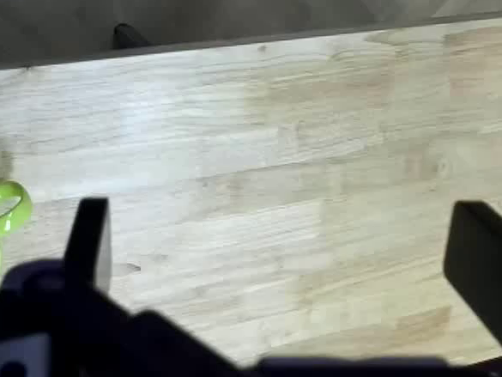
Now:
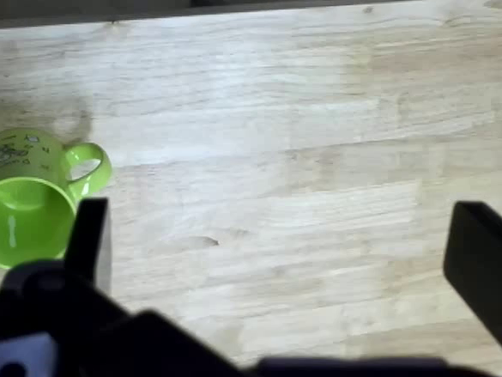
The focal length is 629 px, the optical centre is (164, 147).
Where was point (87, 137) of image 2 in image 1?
[9, 176]
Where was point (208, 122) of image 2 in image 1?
[123, 156]
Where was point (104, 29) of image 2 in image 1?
[19, 75]
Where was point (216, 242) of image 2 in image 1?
[139, 268]
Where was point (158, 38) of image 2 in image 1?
[71, 80]
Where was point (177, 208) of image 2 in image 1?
hidden
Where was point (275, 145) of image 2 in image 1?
[187, 174]
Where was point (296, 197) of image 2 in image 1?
[210, 221]
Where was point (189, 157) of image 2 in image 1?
[107, 189]
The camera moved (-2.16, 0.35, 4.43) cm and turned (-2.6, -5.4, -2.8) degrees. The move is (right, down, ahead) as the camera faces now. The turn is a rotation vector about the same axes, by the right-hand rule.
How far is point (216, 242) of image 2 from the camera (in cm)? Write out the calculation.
In image 1: (139, 268)
Lens distortion: small
Corrected for the turn = (139, 268) rotated by (2.6, 5.4, 2.8) degrees = (193, 239)
Parallax in x = 193 - 216 = -23 px
Pixels from centre = 193 - 164 = 29 px
Depth = (focal length * move right - pixels from centre * move ahead) / parallax = (629 * (-2.16) - 29 * 4.43) / (-23) = (-1358.64 - 128.47) / (-23) = -1487.11 / (-23) = 64.7 cm
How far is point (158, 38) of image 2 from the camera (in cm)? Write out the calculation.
In image 1: (71, 80)
Lens distortion: small
Corrected for the turn = (71, 80) rotated by (2.6, 5.4, 2.8) degrees = (135, 49)
Parallax in x = 135 - 158 = -23 px
Pixels from centre = 135 - 164 = -29 px
Depth = (focal length * move right - pixels from centre * move ahead) / parallax = (629 * (-2.16) - (-29) * 4.43) / (-23) = (-1358.64 - (-128.47)) / (-23) = -1230.17 / (-23) = 53.5 cm
